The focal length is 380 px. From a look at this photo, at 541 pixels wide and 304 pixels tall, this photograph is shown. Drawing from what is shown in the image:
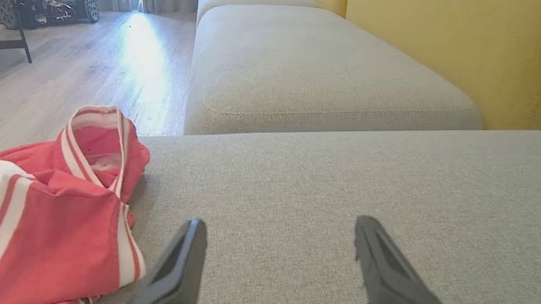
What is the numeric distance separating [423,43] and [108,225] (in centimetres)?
97.4

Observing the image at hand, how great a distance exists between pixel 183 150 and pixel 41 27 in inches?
119.17

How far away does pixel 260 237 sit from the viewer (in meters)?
0.29

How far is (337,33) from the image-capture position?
110.5 cm

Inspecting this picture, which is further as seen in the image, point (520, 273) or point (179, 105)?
point (179, 105)

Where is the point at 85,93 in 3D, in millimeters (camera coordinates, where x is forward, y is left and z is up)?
(1674, 802, 251)

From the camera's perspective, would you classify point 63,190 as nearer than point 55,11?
Yes

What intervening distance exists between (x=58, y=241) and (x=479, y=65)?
32.46 inches

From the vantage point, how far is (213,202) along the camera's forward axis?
0.33m

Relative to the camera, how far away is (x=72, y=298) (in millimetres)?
206

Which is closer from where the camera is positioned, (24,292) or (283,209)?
(24,292)

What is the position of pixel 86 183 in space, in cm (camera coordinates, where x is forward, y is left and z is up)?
(25.2, 12.3, -2.1)

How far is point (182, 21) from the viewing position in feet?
10.54

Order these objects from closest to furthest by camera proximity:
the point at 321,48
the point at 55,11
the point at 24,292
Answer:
the point at 24,292
the point at 321,48
the point at 55,11

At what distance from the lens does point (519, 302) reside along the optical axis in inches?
9.36

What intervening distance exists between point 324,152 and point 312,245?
0.16 meters

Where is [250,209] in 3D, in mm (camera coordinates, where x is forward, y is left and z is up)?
(321, 17, -50)

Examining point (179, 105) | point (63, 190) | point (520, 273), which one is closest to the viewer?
point (63, 190)

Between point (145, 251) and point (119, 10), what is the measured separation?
3709 millimetres

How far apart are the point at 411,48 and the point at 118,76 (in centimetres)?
140.3

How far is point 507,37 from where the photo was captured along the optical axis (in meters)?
0.71

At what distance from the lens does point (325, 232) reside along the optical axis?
11.63 inches

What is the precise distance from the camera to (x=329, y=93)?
0.69 m
